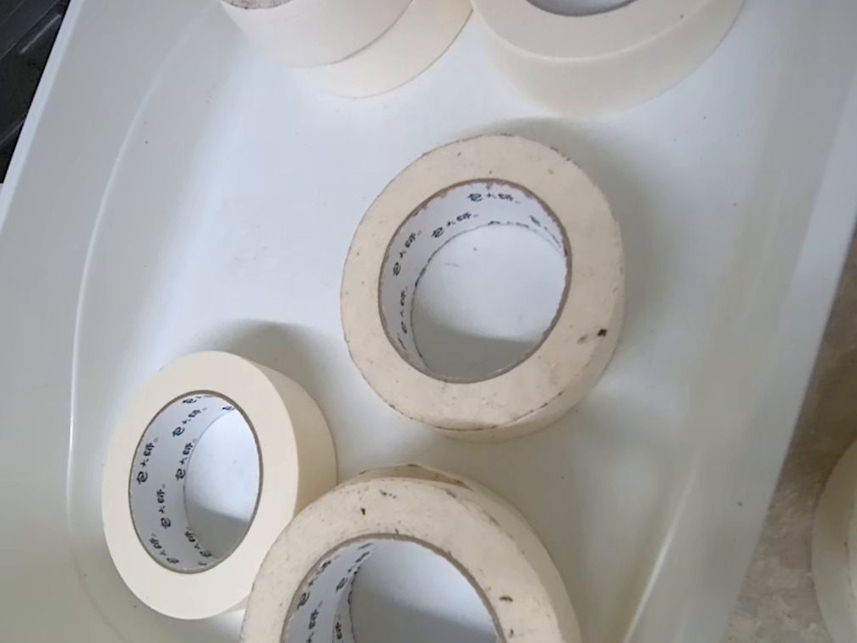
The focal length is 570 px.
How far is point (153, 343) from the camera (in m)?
0.337
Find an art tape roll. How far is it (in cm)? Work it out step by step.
Location: (188, 580)
Opposite edges: (125, 581), (282, 375)
Size in the image = √((282 − 125)² + (581 − 375)²) = 259 px
Actual size ≈ 12.1 cm
Depth = focal length × actual size / size in the image = 570 × 12.1 / 259 = 26.6 cm
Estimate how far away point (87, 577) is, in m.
0.317
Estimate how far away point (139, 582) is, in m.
0.272
